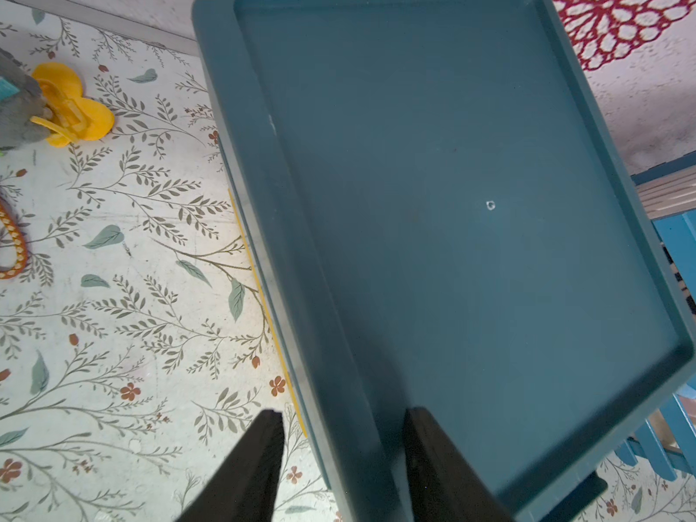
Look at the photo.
**Question:** What distance is the point at <429, 60> from the camera at?
**Answer:** 5.0 inches.

**Question:** What distance is the point at <117, 315> from the camera at?
**Answer:** 10.4 inches.

**Question:** What distance is the cabinet @ <450, 226> from the camera at?
**Answer:** 4.6 inches.

**Question:** What distance is the point at <177, 456> from the camera at?
**Answer:** 10.2 inches.

**Question:** What distance is the point at <108, 88> from the camera at?
**Answer:** 11.7 inches.

**Question:** What distance is the point at <655, 59> from the camera at?
**Answer:** 13.5 inches.

**Question:** Which of the point at <606, 243> and the point at <23, 41> is at the greater distance from the camera?
**Answer:** The point at <23, 41>.

**Question:** What's the straight distance from the point at <23, 41> over to the point at <108, 88>?
**Answer:** 3.2 inches.

